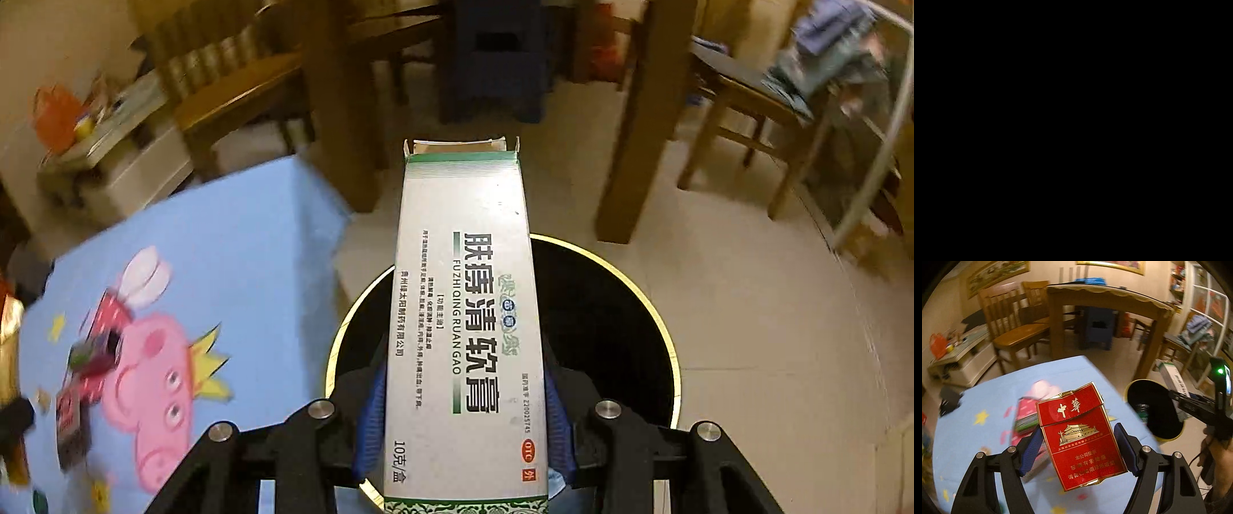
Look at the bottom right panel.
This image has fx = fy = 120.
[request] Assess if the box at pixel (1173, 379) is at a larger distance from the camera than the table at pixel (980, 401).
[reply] No
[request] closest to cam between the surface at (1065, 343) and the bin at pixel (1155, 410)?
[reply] bin at pixel (1155, 410)
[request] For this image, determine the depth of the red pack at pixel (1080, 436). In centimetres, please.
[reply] 10.1
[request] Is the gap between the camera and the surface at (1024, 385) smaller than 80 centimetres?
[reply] Yes
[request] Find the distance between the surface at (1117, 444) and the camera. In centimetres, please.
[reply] 10.0
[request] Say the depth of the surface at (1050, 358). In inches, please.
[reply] 49.4
